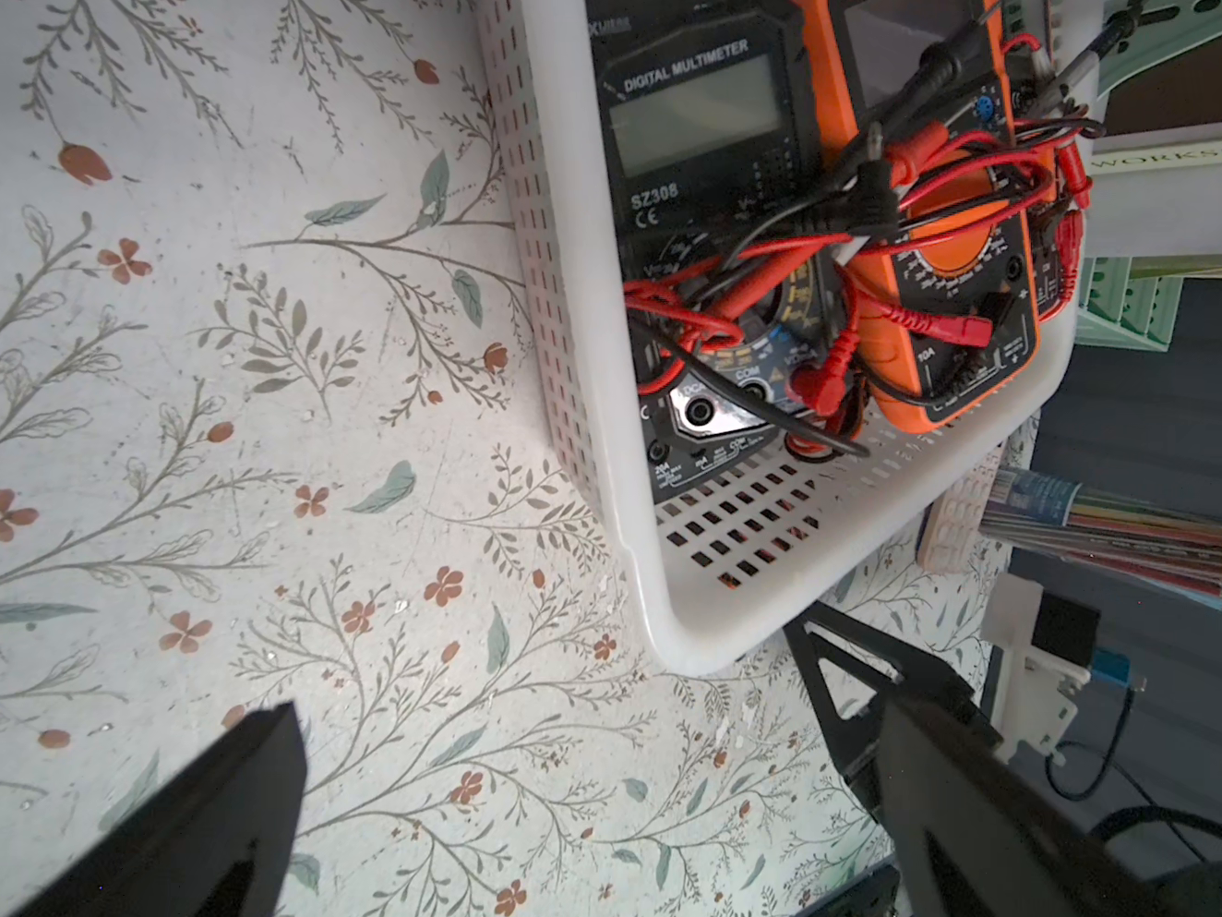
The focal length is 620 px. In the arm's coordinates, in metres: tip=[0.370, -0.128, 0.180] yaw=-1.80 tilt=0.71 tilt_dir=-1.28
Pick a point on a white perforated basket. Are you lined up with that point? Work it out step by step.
White perforated basket: pixel (735, 551)
Going straight down, the gripper lands at: (313, 480)
Gap right in the picture ≈ 0.140 m
Gap up in the picture ≈ -0.034 m
Picture right, in the arm's axes = (cos(yaw), sin(yaw)) = (cos(-1.80), sin(-1.80)) = (-0.227, -0.974)
Picture up, in the arm's axes = (-sin(yaw), cos(yaw)) = (0.974, -0.227)
Move = gap right × picture right + gap up × picture up = 0.140 × (-0.227, -0.974) + (-0.034) × (0.974, -0.227) = (-0.065, -0.129) m
Goal = tip + move = (0.370, -0.128) + (-0.065, -0.129) = (0.305, -0.257) m
Distance to move = √((-0.065)² + (-0.129)²) = 0.144 m
Lined up (within 0.02 m)? 0.144 ≥ 0.02, so no
